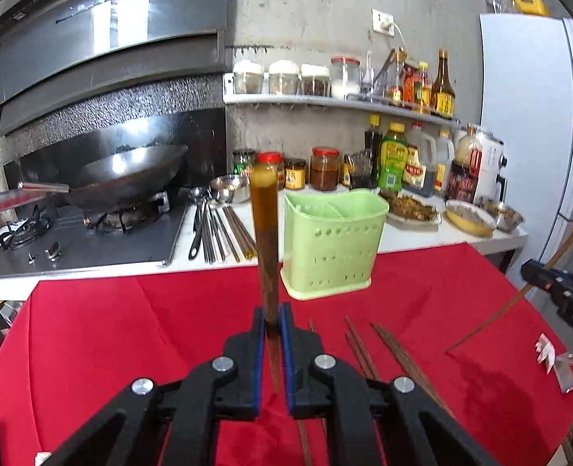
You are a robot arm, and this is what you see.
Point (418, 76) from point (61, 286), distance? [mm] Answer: 1121 millimetres
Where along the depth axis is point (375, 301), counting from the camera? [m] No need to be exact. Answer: 0.37 metres
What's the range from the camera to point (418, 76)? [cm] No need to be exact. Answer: 66 centimetres
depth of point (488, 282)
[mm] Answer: 399 millimetres
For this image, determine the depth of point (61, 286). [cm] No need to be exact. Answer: 33 centimetres
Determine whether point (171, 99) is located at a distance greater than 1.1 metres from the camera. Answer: no
